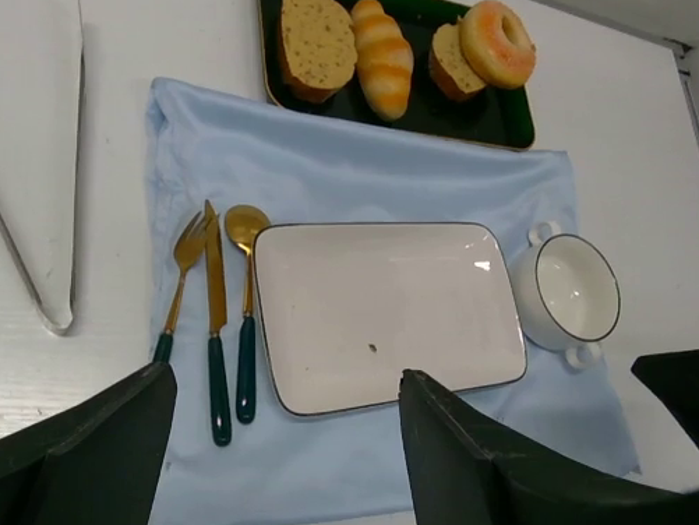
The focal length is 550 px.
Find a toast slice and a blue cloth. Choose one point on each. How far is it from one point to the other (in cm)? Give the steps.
Toast slice: pixel (451, 63), depth ≈ 56.6 cm
Blue cloth: pixel (348, 172), depth ≈ 50.5 cm
Difference in the image plane ≈ 17.2 cm
Depth difference = 56.6 − 50.5 = 6.1 cm
Distance = √(difference in the image plane² + depth difference²) = √(17.2² + 6.1²) = 18.2 cm
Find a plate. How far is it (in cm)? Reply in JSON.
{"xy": [385, 312], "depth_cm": 47.5}
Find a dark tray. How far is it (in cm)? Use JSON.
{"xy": [515, 127], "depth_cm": 60.9}
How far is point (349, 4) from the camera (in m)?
0.57
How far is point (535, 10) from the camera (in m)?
0.70
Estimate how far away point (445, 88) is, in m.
0.58
